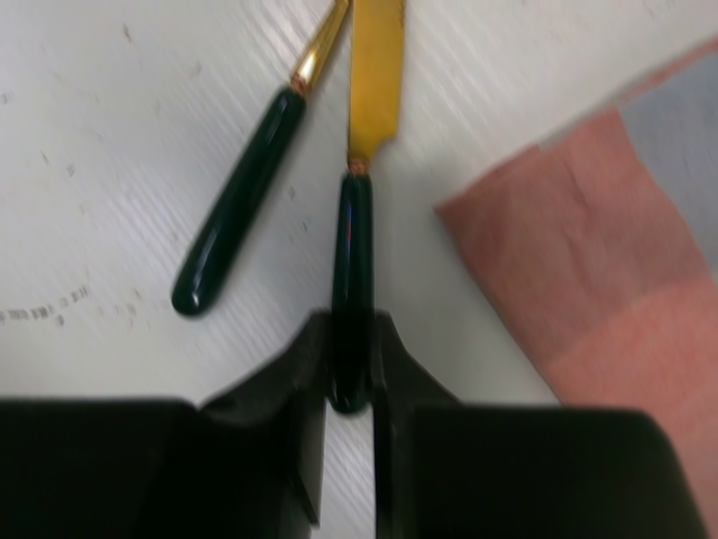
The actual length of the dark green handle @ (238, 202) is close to 8.3cm.
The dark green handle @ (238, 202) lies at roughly 14.3cm from the camera.
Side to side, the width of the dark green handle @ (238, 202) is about 1.3cm.
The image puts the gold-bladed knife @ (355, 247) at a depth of 14.0cm.
